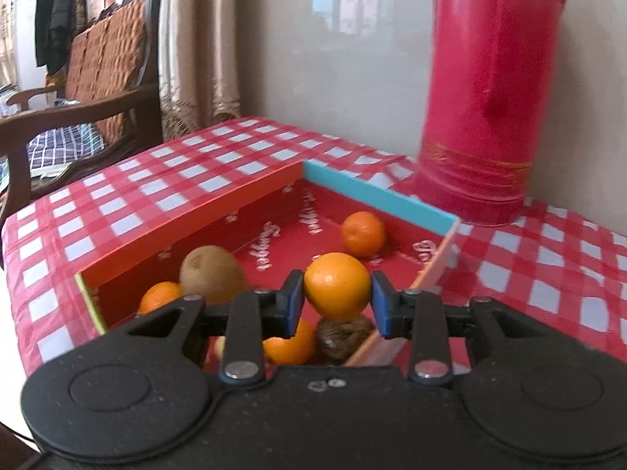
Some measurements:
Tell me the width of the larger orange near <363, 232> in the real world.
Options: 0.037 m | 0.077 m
0.037 m
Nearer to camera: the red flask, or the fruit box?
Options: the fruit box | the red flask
the red flask
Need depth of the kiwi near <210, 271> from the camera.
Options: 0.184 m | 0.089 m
0.184 m
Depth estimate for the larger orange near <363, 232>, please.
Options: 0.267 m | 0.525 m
0.267 m
